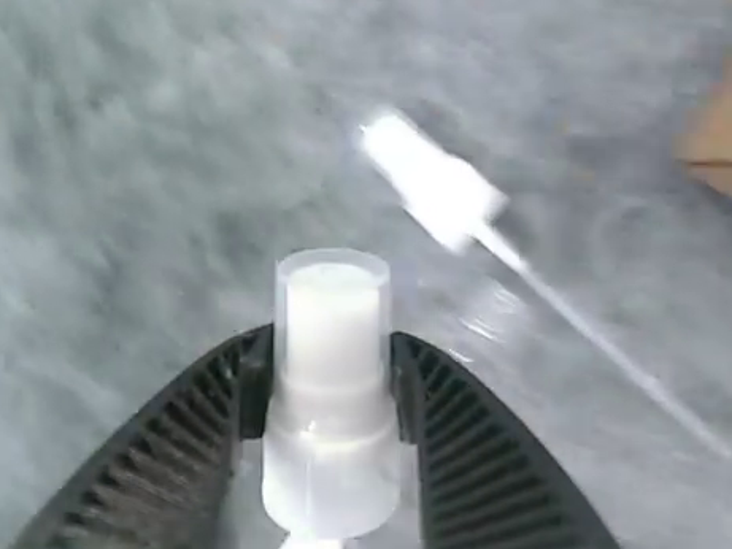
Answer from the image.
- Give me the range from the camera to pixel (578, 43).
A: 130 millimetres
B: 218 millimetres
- B: 218 millimetres
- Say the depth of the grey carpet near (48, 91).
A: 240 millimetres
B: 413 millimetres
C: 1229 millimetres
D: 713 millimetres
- A: 240 millimetres
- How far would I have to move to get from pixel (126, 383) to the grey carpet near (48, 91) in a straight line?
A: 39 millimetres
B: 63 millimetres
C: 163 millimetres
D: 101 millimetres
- D: 101 millimetres
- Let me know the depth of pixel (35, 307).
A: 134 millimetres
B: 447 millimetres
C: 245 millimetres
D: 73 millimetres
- C: 245 millimetres
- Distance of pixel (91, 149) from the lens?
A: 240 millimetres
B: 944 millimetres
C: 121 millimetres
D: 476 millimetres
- A: 240 millimetres
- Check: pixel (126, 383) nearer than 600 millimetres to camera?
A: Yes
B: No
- A: Yes
